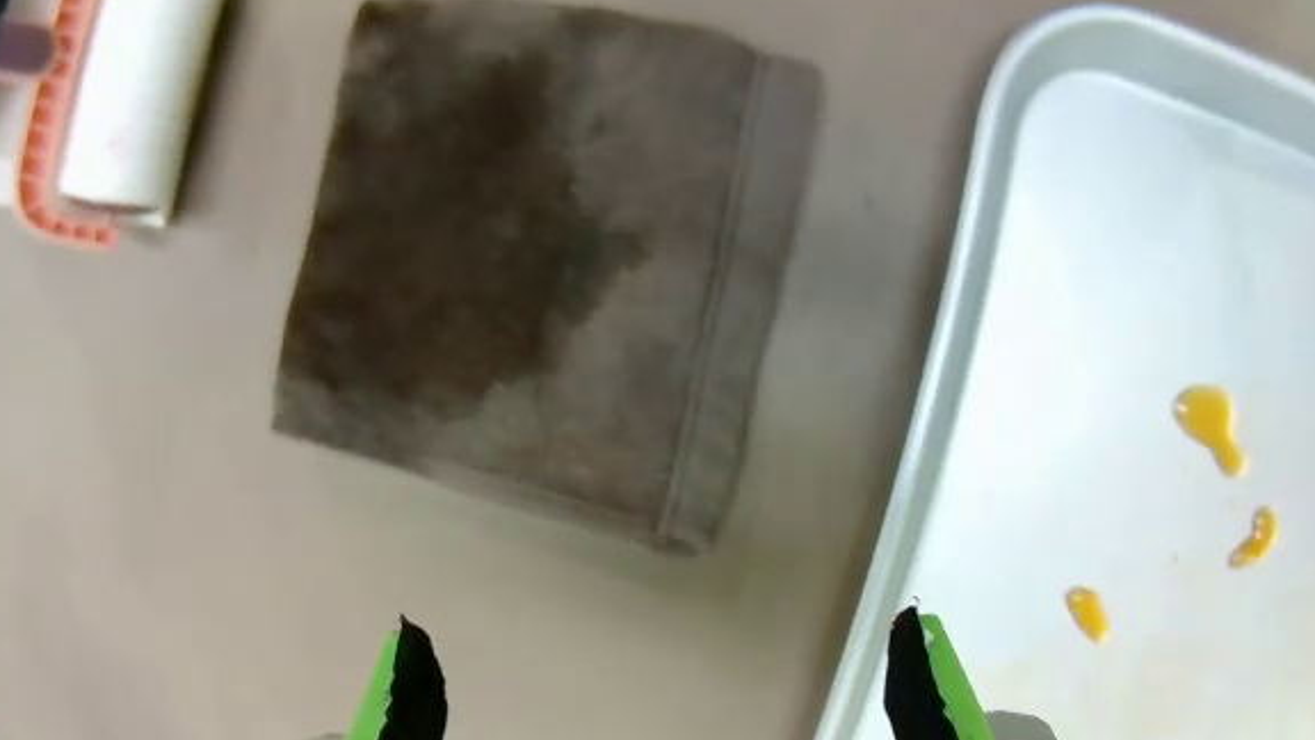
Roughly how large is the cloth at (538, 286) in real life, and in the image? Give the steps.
Physical span ≈ 16.4 cm
Opposite edges: (493, 491), (601, 7)
Apparent span = √((601 - 493)² + (491 - 7)²) = 496 px
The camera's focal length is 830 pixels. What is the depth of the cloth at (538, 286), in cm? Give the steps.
Depth = focal length · physical span / apparent span = 830 · 16.4 / 496 = 27.4 cm
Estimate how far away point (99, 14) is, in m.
0.242
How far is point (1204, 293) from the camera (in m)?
0.231
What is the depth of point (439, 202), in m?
0.270
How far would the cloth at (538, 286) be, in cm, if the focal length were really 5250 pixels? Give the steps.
Depth = focal length · physical span / apparent span = 5250 · 16.4 / 496 = 173.6 cm
